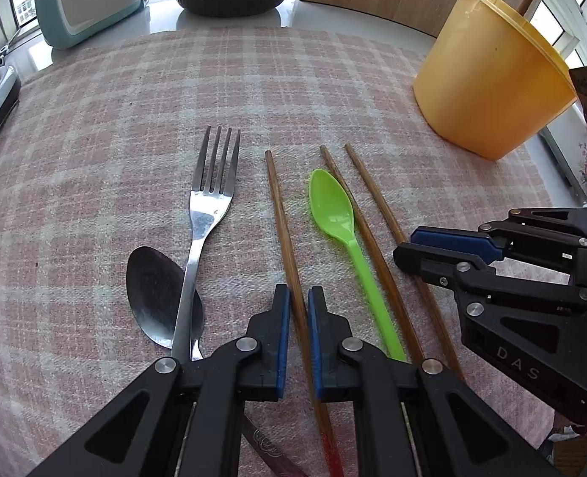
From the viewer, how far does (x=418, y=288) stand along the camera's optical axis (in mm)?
145

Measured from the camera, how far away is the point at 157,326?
10.5cm

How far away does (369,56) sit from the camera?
0.754 feet

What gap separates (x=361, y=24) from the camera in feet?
0.903

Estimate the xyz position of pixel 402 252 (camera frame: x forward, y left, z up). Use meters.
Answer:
(0.138, -0.061, -0.008)

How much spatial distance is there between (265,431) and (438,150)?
0.241 metres

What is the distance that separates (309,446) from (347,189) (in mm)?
150

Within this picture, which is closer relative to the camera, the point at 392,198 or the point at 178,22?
the point at 392,198

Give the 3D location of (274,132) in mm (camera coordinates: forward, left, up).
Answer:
(163, 12, 70)

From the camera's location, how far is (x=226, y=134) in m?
0.154

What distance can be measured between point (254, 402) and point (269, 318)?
0.052 metres

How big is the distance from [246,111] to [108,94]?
12.5cm

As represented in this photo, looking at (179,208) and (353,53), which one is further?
(353,53)

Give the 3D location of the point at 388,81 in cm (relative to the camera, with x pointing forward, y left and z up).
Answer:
(21.7, -9.7, 15.7)

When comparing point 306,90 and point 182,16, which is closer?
point 306,90

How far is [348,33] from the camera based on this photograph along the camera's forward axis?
0.250 meters

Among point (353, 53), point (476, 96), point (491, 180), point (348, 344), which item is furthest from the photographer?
point (353, 53)

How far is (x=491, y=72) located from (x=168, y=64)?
263 millimetres

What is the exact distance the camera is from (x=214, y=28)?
200 millimetres

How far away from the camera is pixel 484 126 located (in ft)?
0.553

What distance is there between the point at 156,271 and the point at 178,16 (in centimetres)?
31.3

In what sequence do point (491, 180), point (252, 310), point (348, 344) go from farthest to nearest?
point (491, 180) > point (252, 310) > point (348, 344)

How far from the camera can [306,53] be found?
20.6 cm
